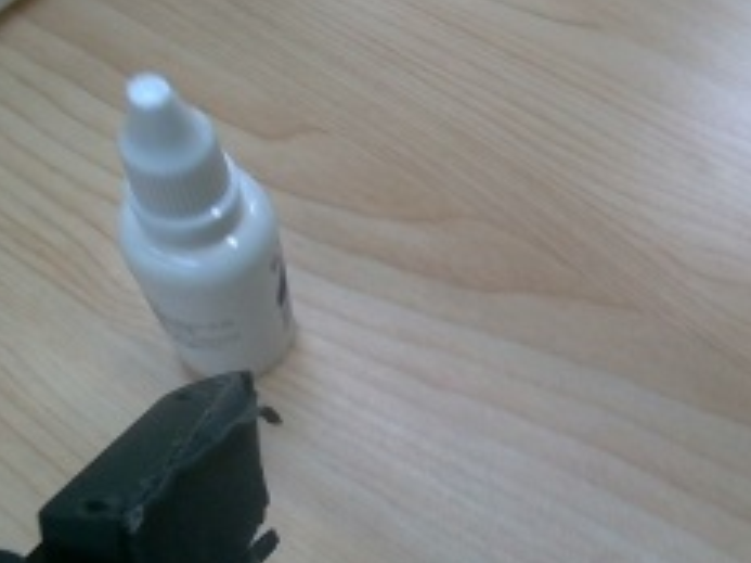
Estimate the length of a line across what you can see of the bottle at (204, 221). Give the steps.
Physical size ~ 3.0 cm
Endpoints: (127, 265), (263, 189)
Size in the image = sqrt((263 - 127)**2 + (265 - 189)**2) = 156 px
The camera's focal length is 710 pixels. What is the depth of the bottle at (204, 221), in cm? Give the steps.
Depth = focal length * physical size / size in the image = 710 * 3.0 / 156 = 13.7 cm
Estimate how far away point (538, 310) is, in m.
0.197
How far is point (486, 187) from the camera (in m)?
0.212
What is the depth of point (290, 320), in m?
0.174
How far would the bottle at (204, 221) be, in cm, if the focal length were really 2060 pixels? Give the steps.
Depth = focal length * physical size / size in the image = 2060 * 3.0 / 156 = 39.6 cm
